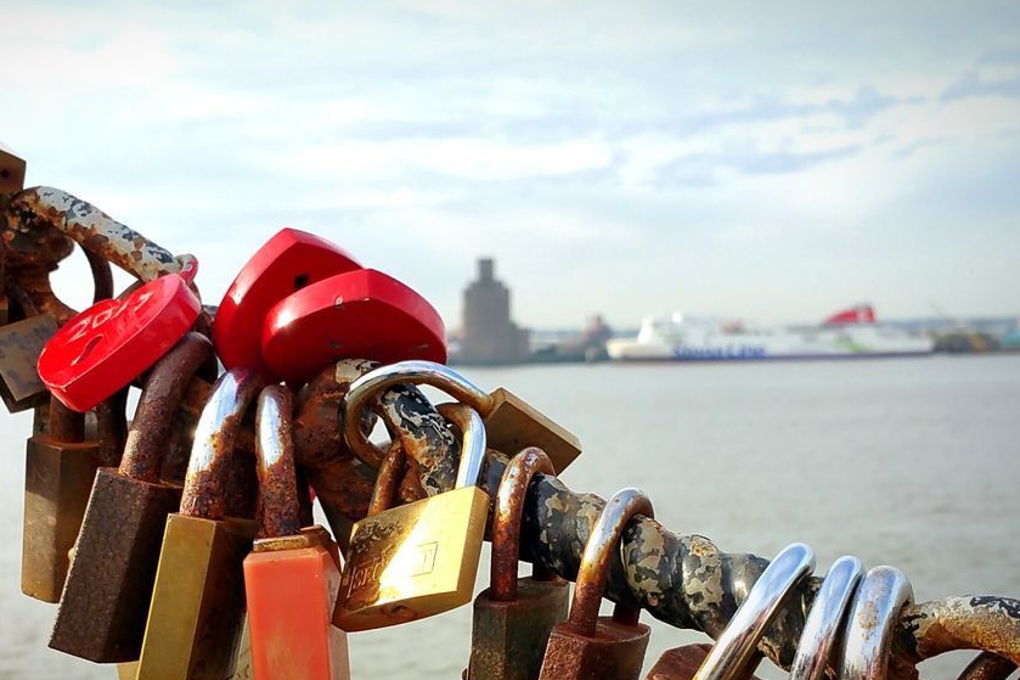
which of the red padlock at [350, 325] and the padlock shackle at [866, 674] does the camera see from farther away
For the red padlock at [350, 325] versus the padlock shackle at [866, 674], the deeper object is the red padlock.
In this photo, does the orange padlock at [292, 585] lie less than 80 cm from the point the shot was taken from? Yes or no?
yes
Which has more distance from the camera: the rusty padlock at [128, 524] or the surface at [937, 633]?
Looking at the surface at [937, 633] and the rusty padlock at [128, 524], the one further back is the rusty padlock at [128, 524].
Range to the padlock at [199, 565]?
The camera sees the padlock at [199, 565] at a depth of 36.1 cm.
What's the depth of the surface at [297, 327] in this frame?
Along the camera's viewing axis, the surface at [297, 327] is 36.6 cm out.
